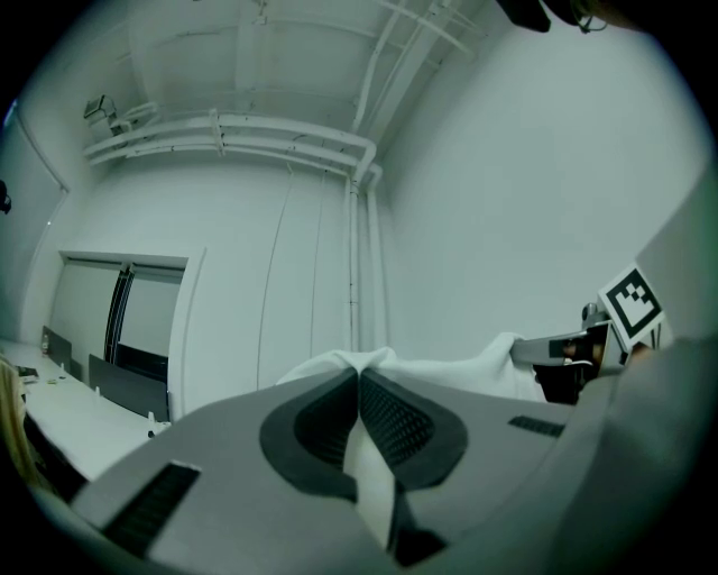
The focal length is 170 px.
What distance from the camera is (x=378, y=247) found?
1.290 m

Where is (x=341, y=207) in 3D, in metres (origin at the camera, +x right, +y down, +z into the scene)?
(-0.153, -0.676, 1.375)

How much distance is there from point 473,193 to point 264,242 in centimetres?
133.0

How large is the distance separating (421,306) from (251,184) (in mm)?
1639

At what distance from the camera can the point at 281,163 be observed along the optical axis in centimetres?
131.5

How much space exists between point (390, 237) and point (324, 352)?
42.89 inches

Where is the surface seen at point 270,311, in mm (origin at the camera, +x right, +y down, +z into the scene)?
(-528, 155, 937)

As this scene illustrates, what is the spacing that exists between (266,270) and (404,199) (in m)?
1.275

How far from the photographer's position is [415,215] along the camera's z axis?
4.105 ft

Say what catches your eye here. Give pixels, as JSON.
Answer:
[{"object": "cloth", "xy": [477, 375]}]

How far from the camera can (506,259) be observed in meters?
0.611

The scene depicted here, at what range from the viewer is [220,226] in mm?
961

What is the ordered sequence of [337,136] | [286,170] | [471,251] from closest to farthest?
[471,251] < [337,136] < [286,170]

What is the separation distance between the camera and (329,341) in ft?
3.287

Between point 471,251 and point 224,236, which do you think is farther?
point 224,236

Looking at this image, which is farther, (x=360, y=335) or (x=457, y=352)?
(x=360, y=335)

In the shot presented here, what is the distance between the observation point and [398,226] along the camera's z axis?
4.796 feet

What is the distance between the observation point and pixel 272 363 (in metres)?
0.850
